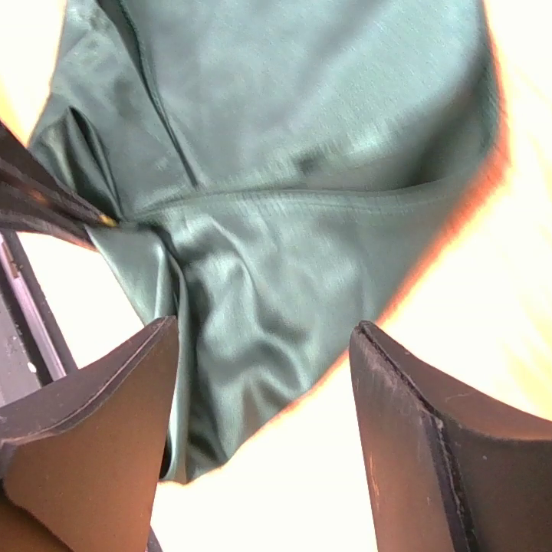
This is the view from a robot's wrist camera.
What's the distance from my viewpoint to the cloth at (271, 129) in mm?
218 millimeters
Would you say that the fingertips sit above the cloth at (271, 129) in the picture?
no
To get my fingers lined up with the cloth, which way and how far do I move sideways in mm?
4 millimeters right
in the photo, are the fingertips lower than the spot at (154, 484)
no
